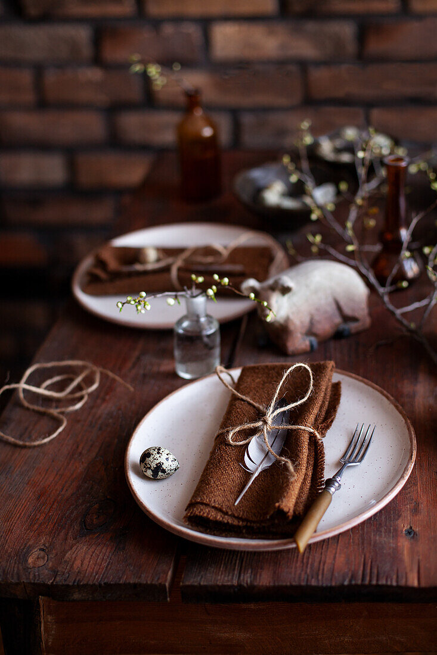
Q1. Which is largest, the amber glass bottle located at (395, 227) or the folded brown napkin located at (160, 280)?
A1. The folded brown napkin

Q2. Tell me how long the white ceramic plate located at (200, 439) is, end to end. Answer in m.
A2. About 0.252 m

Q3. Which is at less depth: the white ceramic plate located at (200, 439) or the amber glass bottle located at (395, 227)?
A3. The white ceramic plate

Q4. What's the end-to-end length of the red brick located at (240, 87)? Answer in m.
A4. About 0.244 m

